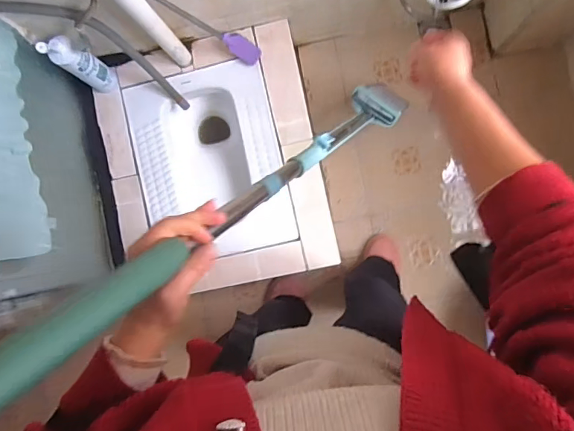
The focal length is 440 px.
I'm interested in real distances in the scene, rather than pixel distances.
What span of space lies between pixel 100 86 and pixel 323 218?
740 millimetres

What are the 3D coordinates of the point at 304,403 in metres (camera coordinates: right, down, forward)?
(0.012, 0.127, 0.295)

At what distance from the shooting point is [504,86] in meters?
1.374

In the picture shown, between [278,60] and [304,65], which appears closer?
[278,60]

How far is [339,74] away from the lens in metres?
1.416

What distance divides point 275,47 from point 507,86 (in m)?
0.738

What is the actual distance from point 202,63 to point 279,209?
1.586 feet

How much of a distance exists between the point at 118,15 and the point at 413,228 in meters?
1.027

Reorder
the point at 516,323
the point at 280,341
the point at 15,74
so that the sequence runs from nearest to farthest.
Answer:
the point at 516,323, the point at 280,341, the point at 15,74

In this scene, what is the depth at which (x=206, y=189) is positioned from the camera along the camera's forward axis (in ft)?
4.705

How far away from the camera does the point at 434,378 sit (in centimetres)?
29.2

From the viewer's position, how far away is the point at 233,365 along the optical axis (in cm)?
46.0

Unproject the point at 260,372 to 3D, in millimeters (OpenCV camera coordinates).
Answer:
(-28, 165, 461)

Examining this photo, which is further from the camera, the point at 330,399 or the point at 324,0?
the point at 324,0

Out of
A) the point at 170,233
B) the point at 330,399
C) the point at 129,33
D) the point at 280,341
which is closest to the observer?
the point at 330,399

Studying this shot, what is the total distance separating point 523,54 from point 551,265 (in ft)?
3.976

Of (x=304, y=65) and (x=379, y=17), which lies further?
(x=304, y=65)

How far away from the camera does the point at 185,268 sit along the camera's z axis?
0.374 metres

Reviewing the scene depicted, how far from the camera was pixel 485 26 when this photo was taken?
4.518 feet

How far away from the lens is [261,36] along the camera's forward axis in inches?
49.64

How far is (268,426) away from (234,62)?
116.0 centimetres

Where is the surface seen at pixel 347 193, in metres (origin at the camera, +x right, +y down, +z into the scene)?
(0.196, -0.071, 1.421)

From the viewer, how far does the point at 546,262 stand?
0.334 metres
